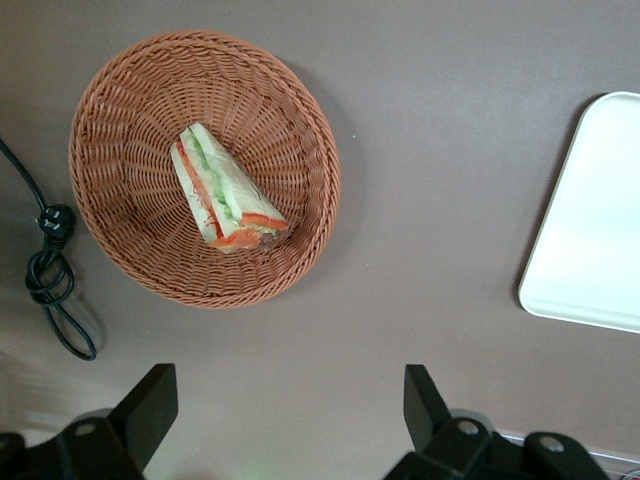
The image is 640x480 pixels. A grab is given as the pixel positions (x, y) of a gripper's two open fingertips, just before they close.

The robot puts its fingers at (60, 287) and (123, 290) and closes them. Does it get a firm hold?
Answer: No

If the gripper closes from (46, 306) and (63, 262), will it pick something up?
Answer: No

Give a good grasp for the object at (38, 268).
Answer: [[24, 288], [88, 295]]

